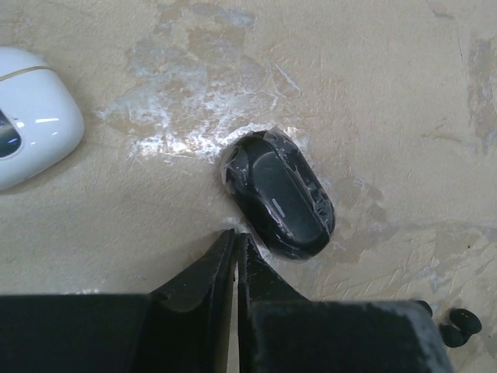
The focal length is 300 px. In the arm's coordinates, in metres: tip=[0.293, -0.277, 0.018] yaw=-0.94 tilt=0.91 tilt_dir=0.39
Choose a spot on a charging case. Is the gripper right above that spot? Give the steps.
Charging case: pixel (42, 126)
Where the gripper would land: (233, 237)
Gap right in the image ≈ -0.077 m
Gap up in the image ≈ 0.045 m
Image right, in the arm's axes = (cos(yaw), sin(yaw)) = (cos(-0.94), sin(-0.94)) = (0.590, -0.808)
Image up, in the arm's axes = (-sin(yaw), cos(yaw)) = (0.808, 0.590)
Move = gap right × image right + gap up × image up = -0.077 × (0.590, -0.808) + 0.045 × (0.808, 0.590) = (-0.009, 0.089) m
Goal = tip + move = (0.293, -0.277) + (-0.009, 0.089) = (0.284, -0.188) m
Distance to move = √((-0.009)² + 0.089²) = 0.089 m
Lined up (within 0.02 m)? 0.089 ≥ 0.02, so no
